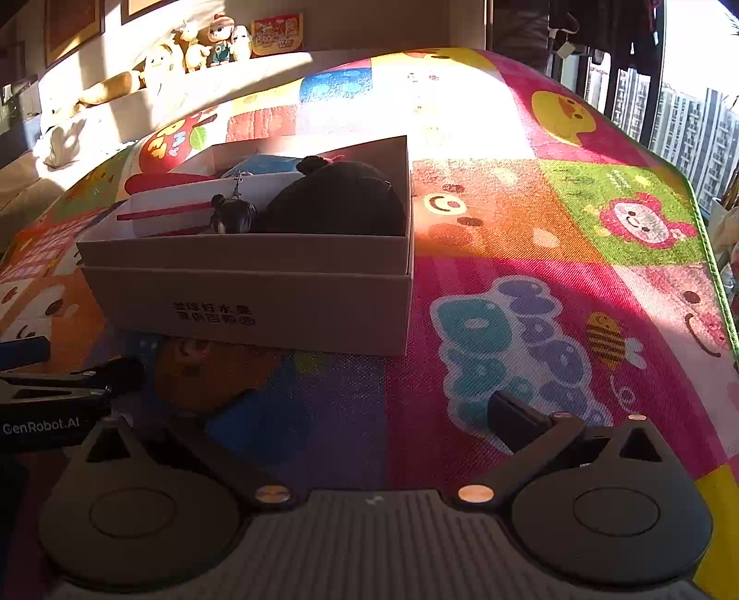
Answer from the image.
> Where in the image do you see the brown cardboard box, and how far from the camera (in cm)?
249,296, 14.3 cm
> Find the cartoon mat. Give the pixel, then the depth in cm.
531,323, 19.2 cm
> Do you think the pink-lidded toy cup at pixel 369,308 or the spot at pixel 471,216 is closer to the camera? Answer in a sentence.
This photo doesn't show any pink-lidded toy cup.
> Compute the depth of the keychain in camera coordinates. Answer in a sentence.
In camera coordinates, the keychain has a depth of 17.4 cm.
